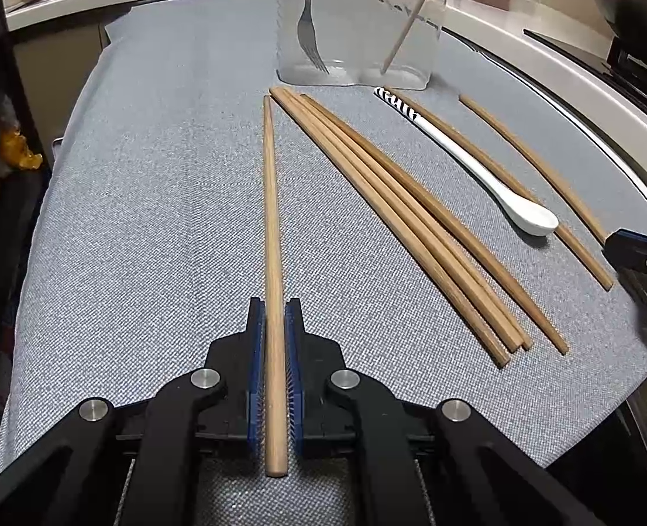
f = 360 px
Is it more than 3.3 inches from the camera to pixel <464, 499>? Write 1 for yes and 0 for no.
0
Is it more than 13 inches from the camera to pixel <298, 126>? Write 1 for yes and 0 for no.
0
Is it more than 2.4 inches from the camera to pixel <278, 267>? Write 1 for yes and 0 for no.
1
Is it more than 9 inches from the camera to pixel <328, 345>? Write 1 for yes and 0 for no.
0
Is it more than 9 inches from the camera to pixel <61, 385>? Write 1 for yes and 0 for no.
0
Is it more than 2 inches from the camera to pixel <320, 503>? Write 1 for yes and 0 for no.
1
